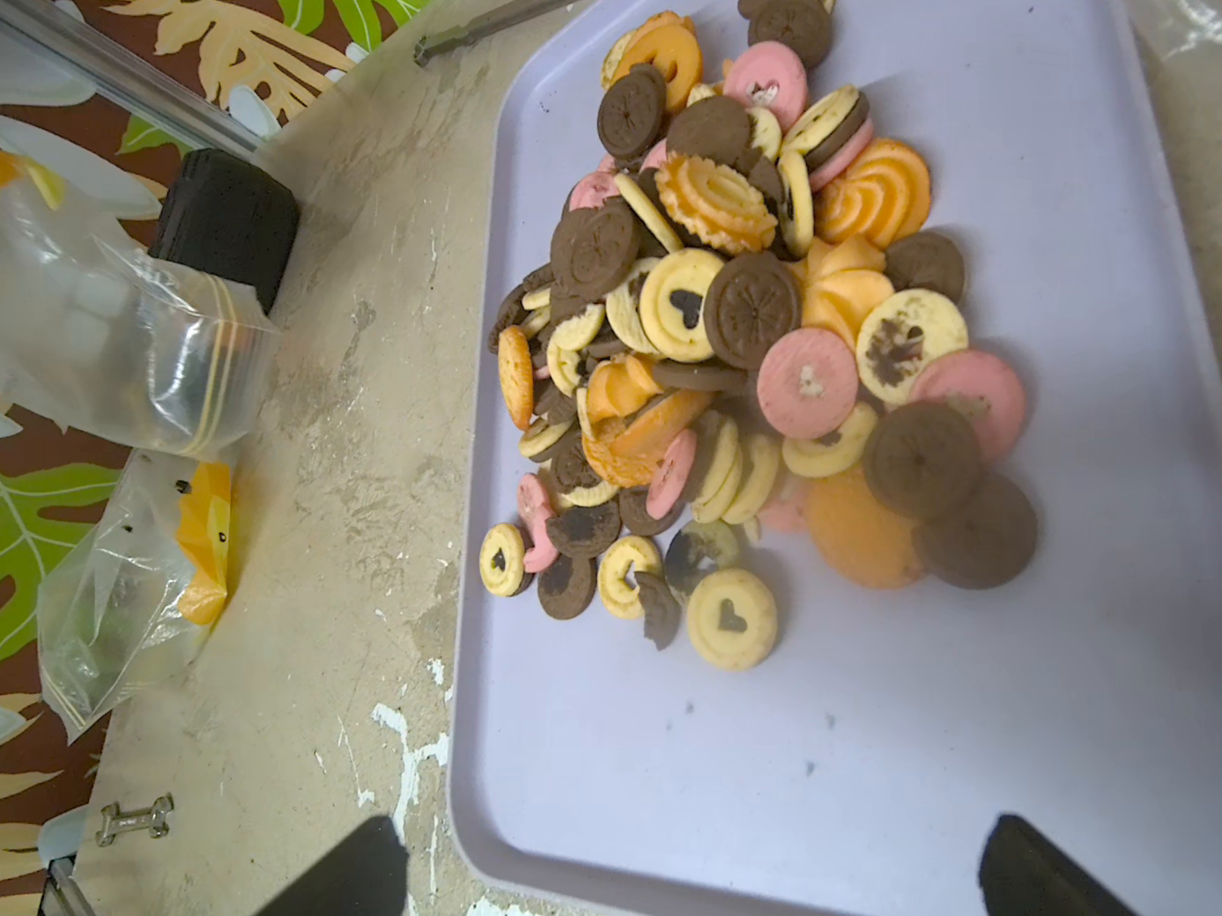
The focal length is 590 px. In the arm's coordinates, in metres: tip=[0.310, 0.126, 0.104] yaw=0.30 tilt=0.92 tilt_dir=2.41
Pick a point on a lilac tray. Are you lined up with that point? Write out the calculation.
Lilac tray: pixel (773, 807)
Going straight down, the gripper lands at: (874, 790)
Offset right in the image ≈ -0.032 m
Offset up in the image ≈ -0.007 m
Image right, in the arm's axes = (cos(yaw), sin(yaw)) = (cos(0.30), sin(0.30)) = (0.955, 0.296)
Image up, in the arm's axes = (-sin(yaw), cos(yaw)) = (-0.296, 0.955)
Move = offset right * image right + offset up * image up = -0.032 * (0.955, 0.296) + (-0.007) * (-0.296, 0.955) = (-0.028, -0.016) m
Goal = tip + move = (0.310, 0.126) + (-0.028, -0.016) = (0.282, 0.110) m
Length of the move = sqrt((-0.028)^2 + (-0.016)^2) = 0.032 m
Lined up (within 0.02 m)? 0.032 >= 0.02, so no
